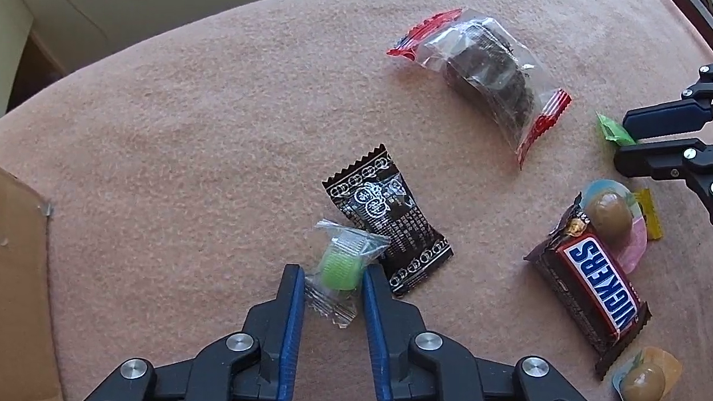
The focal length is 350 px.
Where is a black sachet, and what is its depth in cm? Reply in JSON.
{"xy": [389, 228], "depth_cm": 12.3}
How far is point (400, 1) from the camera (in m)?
0.180
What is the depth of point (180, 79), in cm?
15.8
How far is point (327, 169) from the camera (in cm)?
14.1
